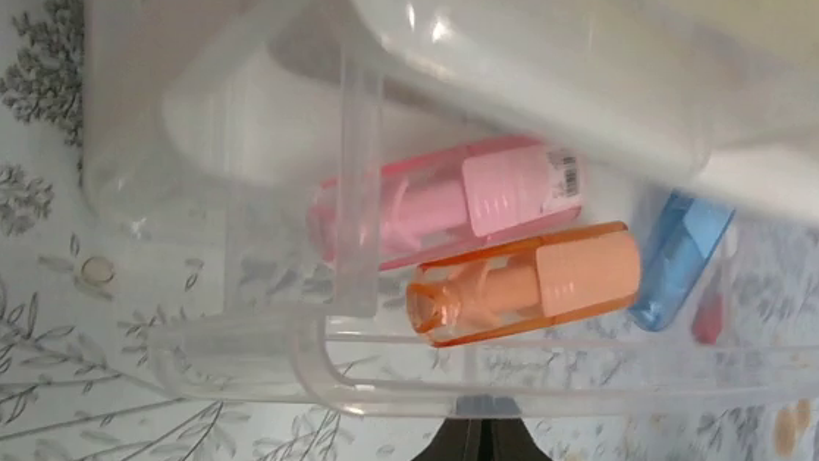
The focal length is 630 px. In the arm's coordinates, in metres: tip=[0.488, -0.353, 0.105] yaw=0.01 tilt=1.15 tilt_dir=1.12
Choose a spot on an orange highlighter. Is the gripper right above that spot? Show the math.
Orange highlighter: pixel (537, 282)
Spot straight below the gripper: (308, 394)
Offset right in the picture ≈ -0.006 m (as if seen from straight overhead; perspective puts the point's pixel right of the landing spot)
Offset up in the picture ≈ 0.026 m
Picture right, in the arm's axes = (cos(yaw), sin(yaw)) = (cos(0.01), sin(0.01)) = (1.000, 0.010)
Picture up, in the arm's axes = (-sin(yaw), cos(yaw)) = (-0.010, 1.000)
Move = offset right × picture right + offset up × picture up = -0.006 × (1.000, 0.010) + 0.026 × (-0.010, 1.000) = (-0.006, 0.026) m
Goal = tip + move = (0.488, -0.353) + (-0.006, 0.026) = (0.482, -0.327) m
Distance to move = √((-0.006)² + 0.026²) = 0.027 m
Lined up (within 0.02 m)? 0.027 ≥ 0.02, so no
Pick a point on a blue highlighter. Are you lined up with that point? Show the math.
Blue highlighter: pixel (693, 220)
Spot straight below the gripper: (308, 394)
Offset right in the picture ≈ 0.096 m
Offset up in the picture ≈ 0.060 m
Picture right, in the arm's axes = (cos(yaw), sin(yaw)) = (cos(0.01), sin(0.01)) = (1.000, 0.010)
Picture up, in the arm's axes = (-sin(yaw), cos(yaw)) = (-0.010, 1.000)
Move = offset right × picture right + offset up × picture up = 0.096 × (1.000, 0.010) + 0.060 × (-0.010, 1.000) = (0.095, 0.061) m
Goal = tip + move = (0.488, -0.353) + (0.095, 0.061) = (0.583, -0.292) m
Distance to move = √(0.095² + 0.061²) = 0.113 m
Lined up (within 0.02 m)? 0.113 ≥ 0.02, so no
